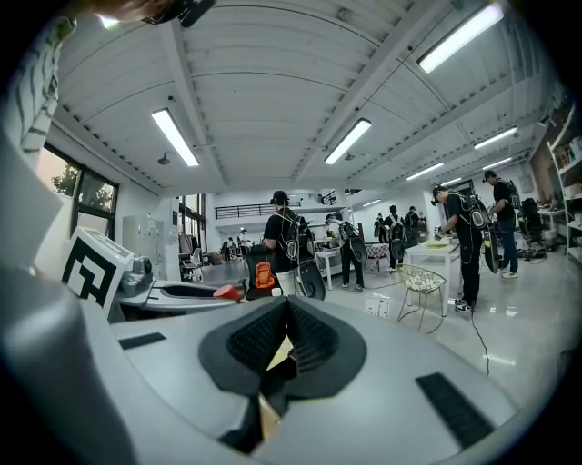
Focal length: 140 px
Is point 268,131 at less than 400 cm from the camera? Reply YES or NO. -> YES.
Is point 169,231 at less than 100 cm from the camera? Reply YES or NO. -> NO.
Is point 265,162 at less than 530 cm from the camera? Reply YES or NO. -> YES.
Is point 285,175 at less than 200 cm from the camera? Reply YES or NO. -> NO.
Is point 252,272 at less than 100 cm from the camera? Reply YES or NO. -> NO.
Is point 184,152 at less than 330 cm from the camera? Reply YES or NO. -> YES.
